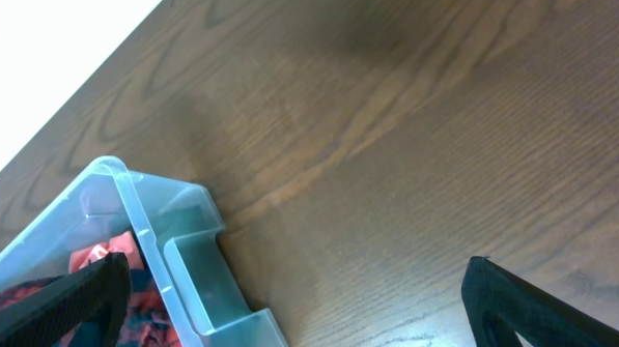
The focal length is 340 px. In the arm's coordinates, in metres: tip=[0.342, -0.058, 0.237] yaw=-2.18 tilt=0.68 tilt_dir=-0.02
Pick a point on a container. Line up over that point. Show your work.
Container: at (167, 224)
Where the gripper would land: (404, 226)
Offset right in the picture ≈ -0.202 m
Offset up in the picture ≈ 0.001 m
Picture right, in the arm's axes = (cos(yaw), sin(yaw)) = (cos(-2.18), sin(-2.18)) = (-0.572, -0.820)
Picture up, in the arm's axes = (-sin(yaw), cos(yaw)) = (0.820, -0.572)
Move = offset right × picture right + offset up × picture up = -0.202 × (-0.572, -0.820) + 0.001 × (0.820, -0.572) = (0.116, 0.165) m
Target = tip + move = (0.342, -0.058) + (0.116, 0.165) = (0.458, 0.107) m
Distance to move = √(0.116² + 0.165²) = 0.202 m
Lined up before moving (within 0.02 m)? 0.202 ≥ 0.02, so no
